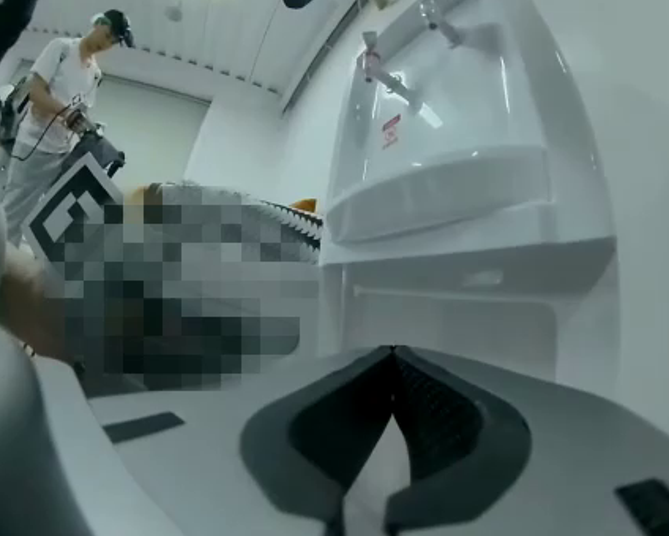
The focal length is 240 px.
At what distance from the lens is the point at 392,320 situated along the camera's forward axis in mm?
255

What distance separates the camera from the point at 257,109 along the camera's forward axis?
2.820 meters

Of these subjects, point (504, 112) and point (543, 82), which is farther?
point (504, 112)

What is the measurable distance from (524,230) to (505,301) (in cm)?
6.8

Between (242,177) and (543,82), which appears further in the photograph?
(242,177)

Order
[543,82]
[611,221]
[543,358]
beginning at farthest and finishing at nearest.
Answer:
[543,358], [543,82], [611,221]

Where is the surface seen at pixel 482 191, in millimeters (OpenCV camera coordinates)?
(78, -40, 107)

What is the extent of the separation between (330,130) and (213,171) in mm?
1877

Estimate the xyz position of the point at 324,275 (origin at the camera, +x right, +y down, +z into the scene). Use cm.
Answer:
(-1.3, 0.9, 30.7)

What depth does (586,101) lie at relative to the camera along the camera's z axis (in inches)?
2.37

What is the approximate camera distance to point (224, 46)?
2.142m

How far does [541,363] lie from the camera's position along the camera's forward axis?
0.380ft

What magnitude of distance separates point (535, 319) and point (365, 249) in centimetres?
14.8

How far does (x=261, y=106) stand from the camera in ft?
9.307

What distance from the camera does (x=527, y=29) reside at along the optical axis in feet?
0.257

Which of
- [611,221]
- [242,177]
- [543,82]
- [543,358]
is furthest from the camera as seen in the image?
[242,177]

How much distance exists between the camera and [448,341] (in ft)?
0.618

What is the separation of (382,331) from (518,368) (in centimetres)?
15.7

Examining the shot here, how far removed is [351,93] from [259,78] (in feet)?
11.096

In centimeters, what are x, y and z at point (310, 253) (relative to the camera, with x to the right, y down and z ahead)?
(-6.0, -3.6, 59.5)

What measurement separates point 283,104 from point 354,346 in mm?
3540

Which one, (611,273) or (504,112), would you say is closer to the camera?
(611,273)

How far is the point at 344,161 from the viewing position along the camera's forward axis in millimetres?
305
